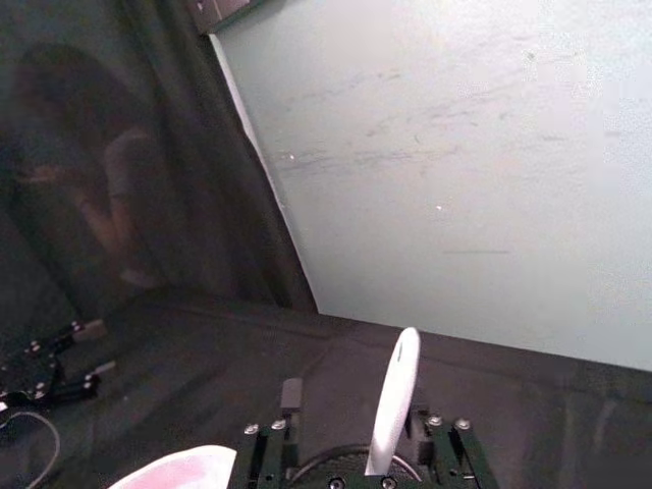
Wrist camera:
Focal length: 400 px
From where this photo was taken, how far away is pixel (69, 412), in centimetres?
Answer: 54.7
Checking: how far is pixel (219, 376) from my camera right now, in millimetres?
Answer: 516
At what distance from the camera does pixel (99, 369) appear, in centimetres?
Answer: 41.2
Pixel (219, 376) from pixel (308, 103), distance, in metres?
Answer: 0.549
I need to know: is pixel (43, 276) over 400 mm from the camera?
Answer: Yes.
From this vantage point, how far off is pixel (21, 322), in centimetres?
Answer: 77.5
